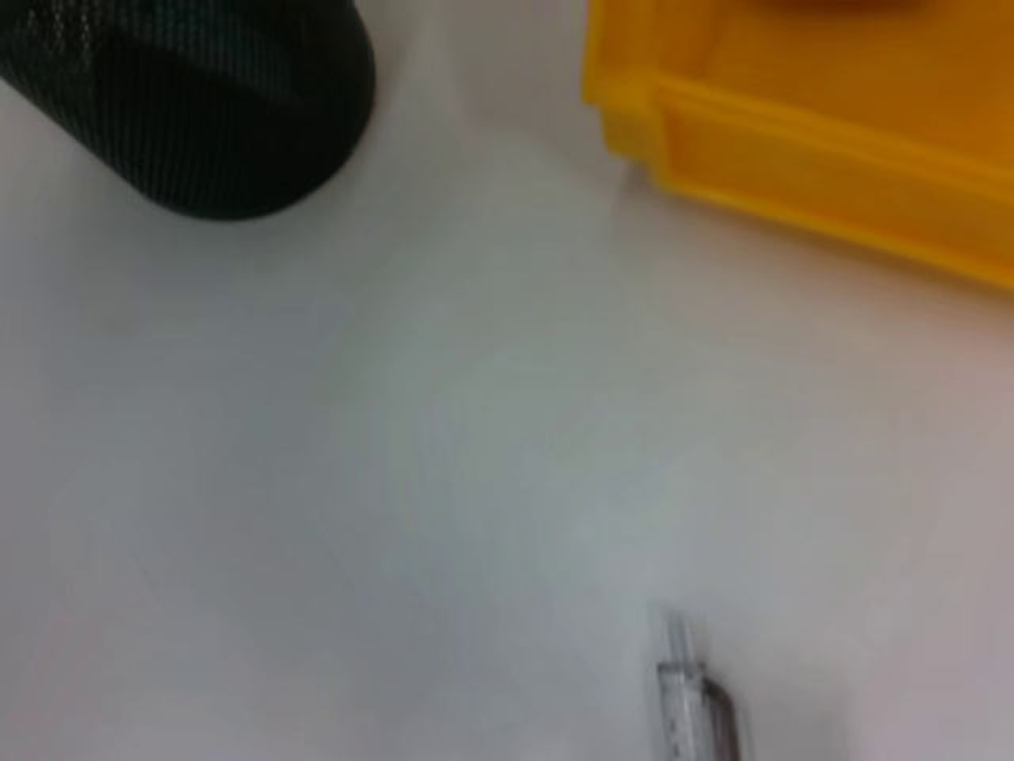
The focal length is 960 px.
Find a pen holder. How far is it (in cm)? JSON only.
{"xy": [190, 111], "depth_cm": 21.4}
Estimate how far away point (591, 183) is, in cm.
25.1
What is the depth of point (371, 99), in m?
0.263
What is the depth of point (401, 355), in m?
0.248
